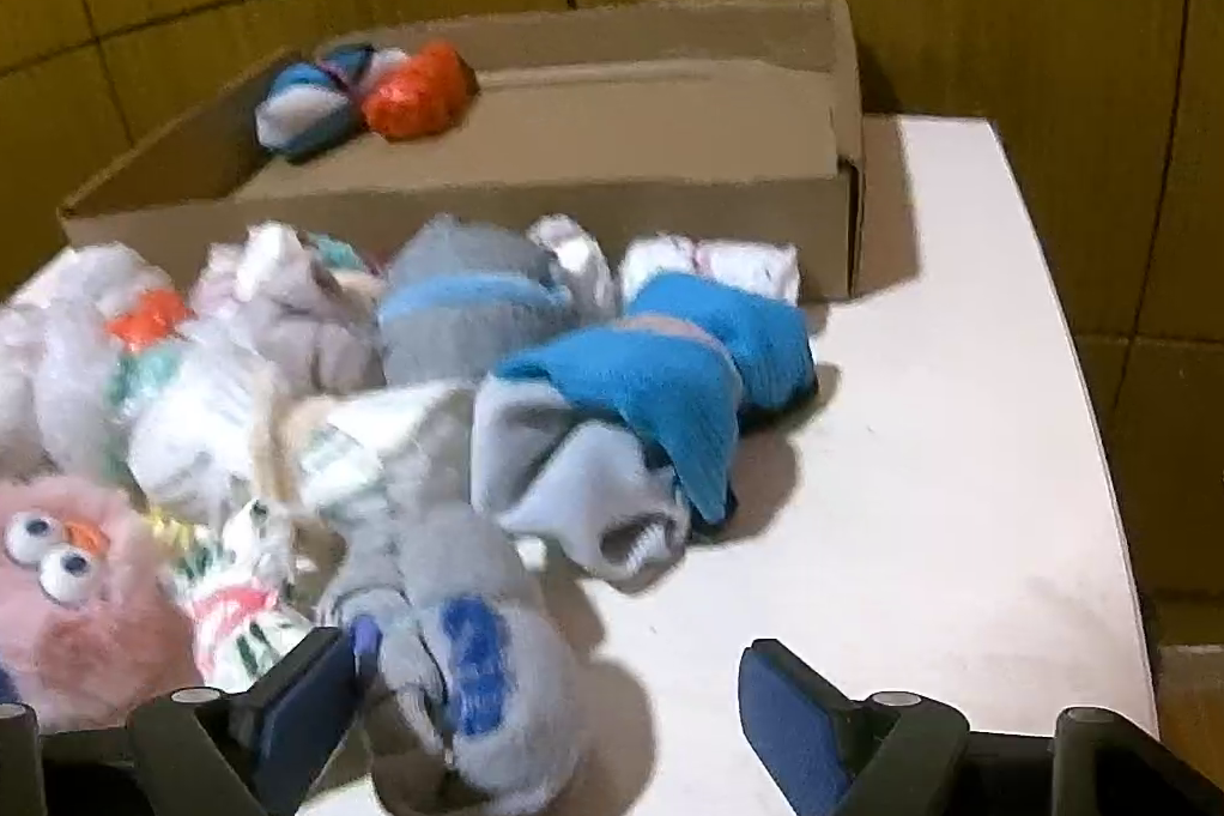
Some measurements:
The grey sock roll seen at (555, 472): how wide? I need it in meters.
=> 0.026 m
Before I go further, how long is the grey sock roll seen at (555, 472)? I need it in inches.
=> 2.1 in
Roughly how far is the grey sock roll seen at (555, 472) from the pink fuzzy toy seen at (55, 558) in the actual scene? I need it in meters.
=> 0.112 m
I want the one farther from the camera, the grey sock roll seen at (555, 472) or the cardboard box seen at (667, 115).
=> The cardboard box
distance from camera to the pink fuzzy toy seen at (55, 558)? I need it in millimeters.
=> 175 mm
